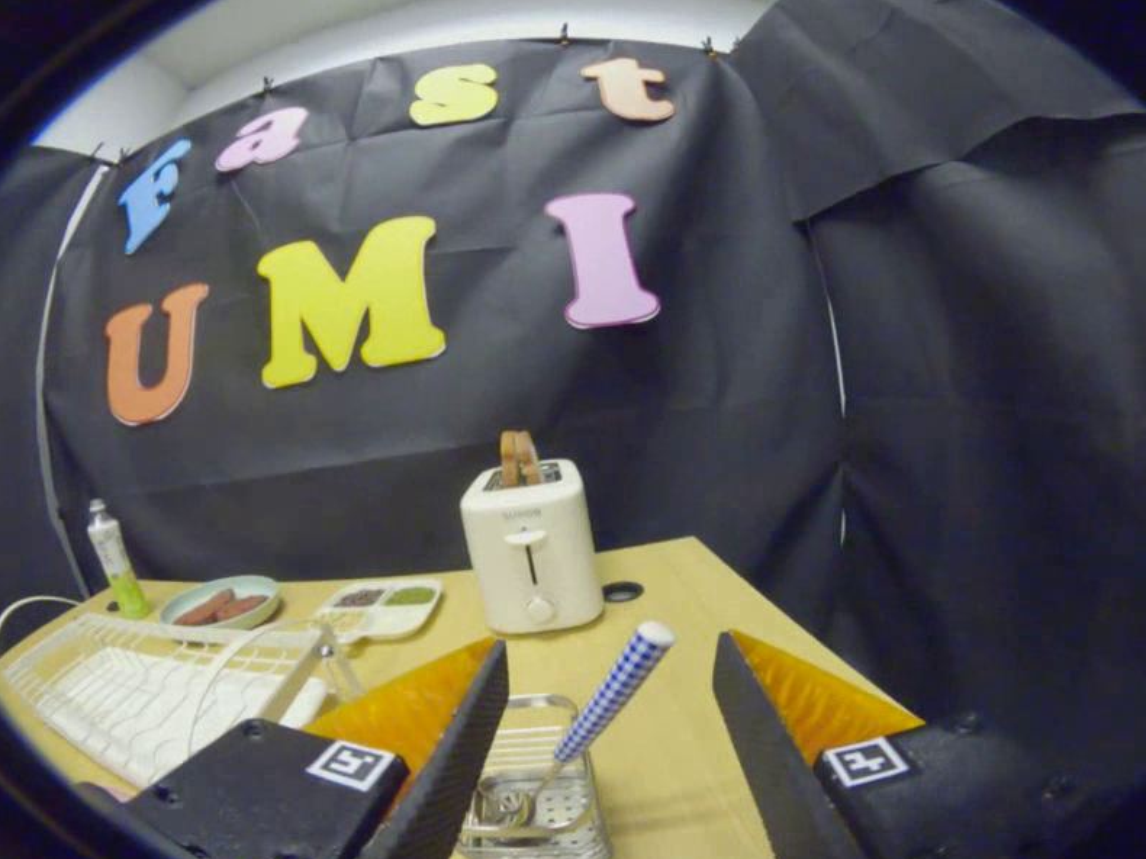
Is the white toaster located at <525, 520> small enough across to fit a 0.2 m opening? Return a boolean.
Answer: True
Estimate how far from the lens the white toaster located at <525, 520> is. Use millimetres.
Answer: The camera is 417 mm from the white toaster located at <525, 520>.
